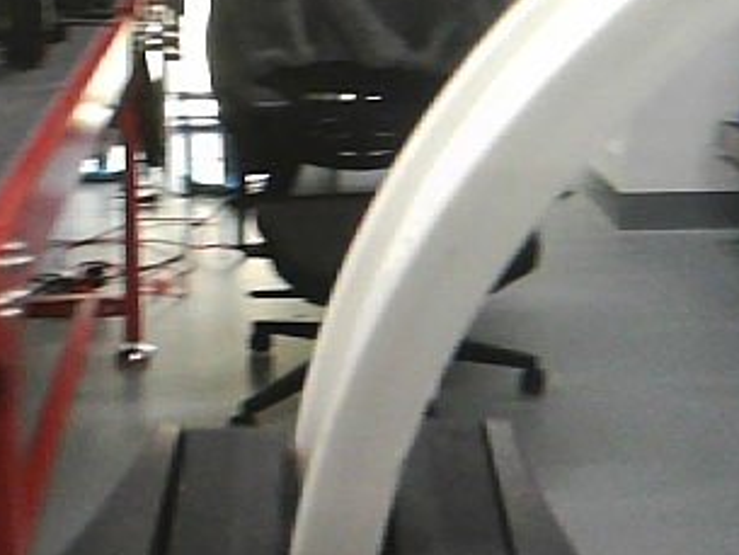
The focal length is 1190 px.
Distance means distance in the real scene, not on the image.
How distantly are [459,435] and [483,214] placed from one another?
3.2 centimetres

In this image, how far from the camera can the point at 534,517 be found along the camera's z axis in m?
0.10

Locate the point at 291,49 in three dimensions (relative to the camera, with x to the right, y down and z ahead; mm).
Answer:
(-144, -422, 2208)

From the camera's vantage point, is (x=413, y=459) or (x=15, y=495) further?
(x=15, y=495)

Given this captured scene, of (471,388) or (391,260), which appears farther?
(471,388)

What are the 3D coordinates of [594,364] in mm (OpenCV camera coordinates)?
(462, 177, 2553)

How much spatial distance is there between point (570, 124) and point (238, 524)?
1.59 inches

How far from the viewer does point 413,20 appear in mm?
2273

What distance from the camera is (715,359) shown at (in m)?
2.59

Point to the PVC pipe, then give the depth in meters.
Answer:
(580, 47), 0.083 meters

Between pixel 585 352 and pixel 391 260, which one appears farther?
pixel 585 352

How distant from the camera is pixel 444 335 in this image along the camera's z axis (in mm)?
85

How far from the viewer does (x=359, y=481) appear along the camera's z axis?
0.295 ft

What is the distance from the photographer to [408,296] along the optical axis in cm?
8.4

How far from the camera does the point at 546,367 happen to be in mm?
2536

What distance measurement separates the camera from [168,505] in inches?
3.89

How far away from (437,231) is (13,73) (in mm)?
1715
